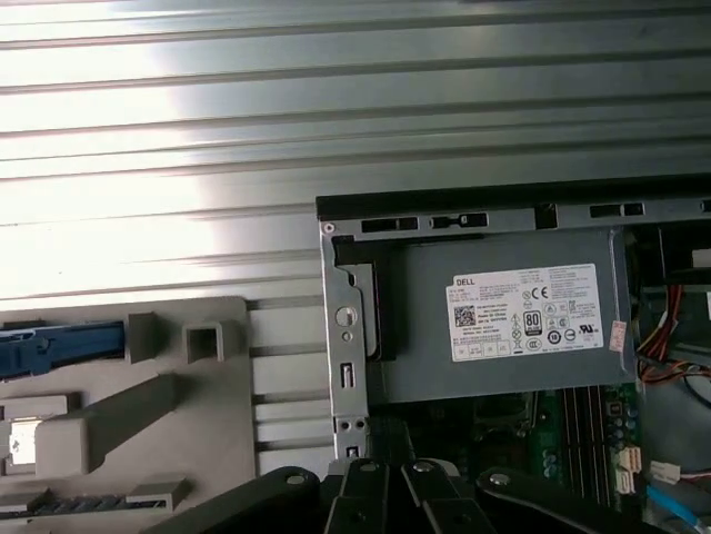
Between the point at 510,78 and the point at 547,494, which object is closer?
the point at 547,494

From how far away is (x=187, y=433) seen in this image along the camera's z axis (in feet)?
1.189

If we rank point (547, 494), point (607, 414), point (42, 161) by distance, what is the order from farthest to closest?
point (42, 161), point (607, 414), point (547, 494)

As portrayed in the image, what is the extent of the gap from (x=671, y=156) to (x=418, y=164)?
230 millimetres

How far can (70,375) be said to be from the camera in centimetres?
35.9

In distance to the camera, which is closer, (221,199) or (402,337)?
(402,337)

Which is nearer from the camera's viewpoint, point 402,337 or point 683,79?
point 402,337

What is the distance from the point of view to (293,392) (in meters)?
0.371

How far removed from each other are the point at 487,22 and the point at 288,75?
18.4cm

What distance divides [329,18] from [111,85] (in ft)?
0.655

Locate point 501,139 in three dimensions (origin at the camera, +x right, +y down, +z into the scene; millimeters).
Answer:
(129, -117, 386)

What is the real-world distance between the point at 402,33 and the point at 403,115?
7.4 centimetres

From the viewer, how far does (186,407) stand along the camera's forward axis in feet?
1.191

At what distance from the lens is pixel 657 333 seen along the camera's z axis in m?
0.323

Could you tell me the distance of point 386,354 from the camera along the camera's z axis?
20.5 cm

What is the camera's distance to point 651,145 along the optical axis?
1.279ft

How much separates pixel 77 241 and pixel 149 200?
0.071m

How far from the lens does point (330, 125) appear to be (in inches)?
15.06

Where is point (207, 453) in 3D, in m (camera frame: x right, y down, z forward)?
(-0.123, 0.150, 0.362)

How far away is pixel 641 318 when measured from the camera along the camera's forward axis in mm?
366

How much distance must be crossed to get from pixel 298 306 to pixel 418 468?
0.888 feet

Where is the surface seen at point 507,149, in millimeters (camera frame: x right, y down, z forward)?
(134, -109, 385)

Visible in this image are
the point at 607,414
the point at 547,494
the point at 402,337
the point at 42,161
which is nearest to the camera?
the point at 547,494
